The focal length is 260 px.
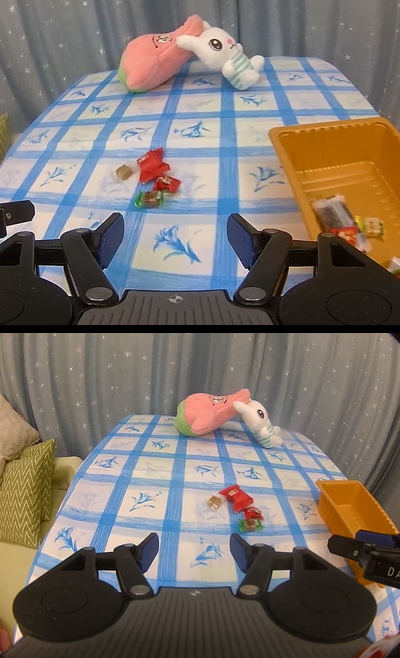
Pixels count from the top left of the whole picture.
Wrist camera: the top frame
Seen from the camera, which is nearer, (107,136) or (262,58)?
(107,136)

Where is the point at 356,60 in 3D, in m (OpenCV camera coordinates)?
(0.534, -0.334, 0.718)

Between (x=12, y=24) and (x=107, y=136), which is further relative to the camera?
(x=12, y=24)

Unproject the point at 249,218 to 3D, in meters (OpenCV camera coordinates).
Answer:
(0.062, 0.068, 0.312)

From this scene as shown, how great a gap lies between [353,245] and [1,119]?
1.124 metres

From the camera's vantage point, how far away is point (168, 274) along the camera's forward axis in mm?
263

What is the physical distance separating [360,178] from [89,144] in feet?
1.527

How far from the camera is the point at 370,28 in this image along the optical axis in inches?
24.61

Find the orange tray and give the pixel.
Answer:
(298, 138)

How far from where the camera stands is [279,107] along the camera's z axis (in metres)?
0.493

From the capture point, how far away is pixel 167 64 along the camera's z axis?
0.552 meters

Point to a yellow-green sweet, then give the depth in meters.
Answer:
(370, 226), 0.259 meters

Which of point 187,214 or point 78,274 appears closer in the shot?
point 78,274

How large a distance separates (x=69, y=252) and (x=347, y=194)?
13.63 inches

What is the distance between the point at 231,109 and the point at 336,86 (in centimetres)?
28.4

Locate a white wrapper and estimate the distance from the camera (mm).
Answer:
(331, 211), 275 mm

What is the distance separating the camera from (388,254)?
9.45 inches

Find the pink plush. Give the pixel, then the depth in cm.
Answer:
(152, 57), 53.0 cm

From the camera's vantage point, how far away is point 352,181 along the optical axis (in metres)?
0.332

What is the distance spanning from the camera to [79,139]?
0.477 meters

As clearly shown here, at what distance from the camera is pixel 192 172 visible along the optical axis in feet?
1.258
